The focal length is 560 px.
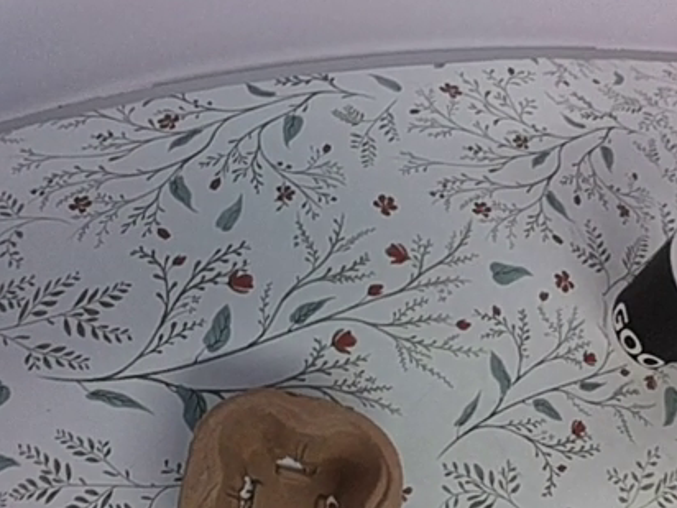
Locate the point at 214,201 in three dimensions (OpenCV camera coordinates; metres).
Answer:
(-0.084, -0.036, 0.373)

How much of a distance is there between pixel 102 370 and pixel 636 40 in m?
0.669

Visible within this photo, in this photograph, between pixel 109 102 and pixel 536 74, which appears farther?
pixel 536 74

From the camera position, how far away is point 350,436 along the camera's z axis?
0.883 feet

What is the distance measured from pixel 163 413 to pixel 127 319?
2.47 inches

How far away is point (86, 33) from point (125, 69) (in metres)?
0.051

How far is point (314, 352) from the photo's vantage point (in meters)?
0.331

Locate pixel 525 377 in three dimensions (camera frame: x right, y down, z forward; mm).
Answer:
(121, 79, 344)

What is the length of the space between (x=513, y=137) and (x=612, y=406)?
234mm

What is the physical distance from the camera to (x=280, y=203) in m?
0.380

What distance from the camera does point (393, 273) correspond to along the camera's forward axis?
1.202 feet

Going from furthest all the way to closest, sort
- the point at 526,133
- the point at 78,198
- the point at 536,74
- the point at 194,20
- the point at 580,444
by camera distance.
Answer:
1. the point at 536,74
2. the point at 526,133
3. the point at 194,20
4. the point at 78,198
5. the point at 580,444

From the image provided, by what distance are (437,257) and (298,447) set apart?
0.166m

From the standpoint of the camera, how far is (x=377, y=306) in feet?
1.156

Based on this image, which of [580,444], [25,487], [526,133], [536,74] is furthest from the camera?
[536,74]

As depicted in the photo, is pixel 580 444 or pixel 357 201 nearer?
pixel 580 444

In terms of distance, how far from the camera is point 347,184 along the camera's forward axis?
397 mm

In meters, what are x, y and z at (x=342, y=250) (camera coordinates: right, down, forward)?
(0.003, -0.002, 0.370)

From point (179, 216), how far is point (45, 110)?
0.514ft

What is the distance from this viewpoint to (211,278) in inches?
13.57

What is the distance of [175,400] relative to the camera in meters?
0.304

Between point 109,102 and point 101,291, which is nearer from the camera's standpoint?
point 101,291

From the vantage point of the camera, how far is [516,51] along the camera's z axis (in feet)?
1.701
